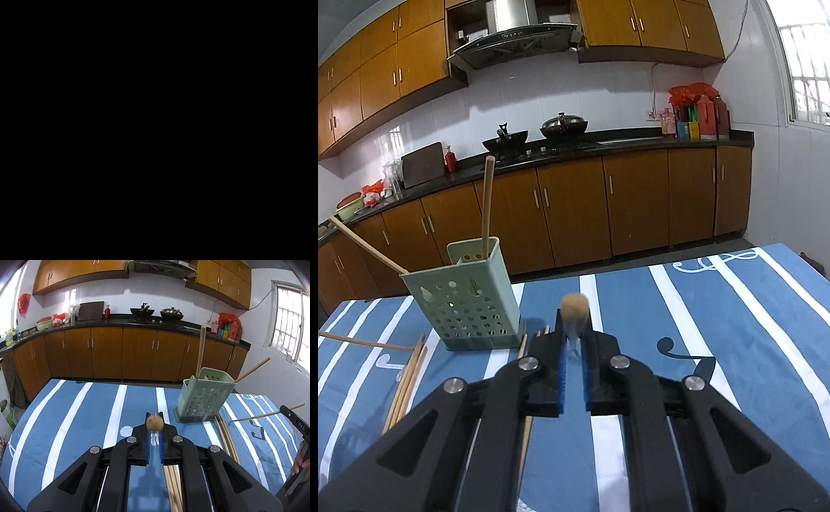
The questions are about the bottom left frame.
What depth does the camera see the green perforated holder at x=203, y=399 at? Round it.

0.3 meters

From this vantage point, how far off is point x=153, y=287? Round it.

1.3 meters

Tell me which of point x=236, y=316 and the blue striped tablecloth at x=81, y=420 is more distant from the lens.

Point x=236, y=316

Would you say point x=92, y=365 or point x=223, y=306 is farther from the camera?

Point x=223, y=306

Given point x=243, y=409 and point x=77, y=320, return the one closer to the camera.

Point x=243, y=409

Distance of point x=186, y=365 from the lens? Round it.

1.5 meters

